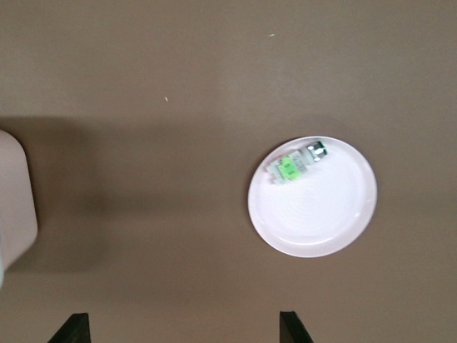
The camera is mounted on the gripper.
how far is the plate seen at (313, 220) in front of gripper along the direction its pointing 32.9 cm.
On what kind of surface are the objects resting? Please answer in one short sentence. The objects are resting on a plain brownish surface.
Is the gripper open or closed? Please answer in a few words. The gripper is open.
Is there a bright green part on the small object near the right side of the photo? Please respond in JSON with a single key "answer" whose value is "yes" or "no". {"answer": "yes"}
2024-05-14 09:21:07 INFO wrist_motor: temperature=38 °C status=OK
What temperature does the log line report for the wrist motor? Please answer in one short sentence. The log line reports a wrist motor temperature of 38 °C.
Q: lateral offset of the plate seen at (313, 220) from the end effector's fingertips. 17.9 cm to the right.
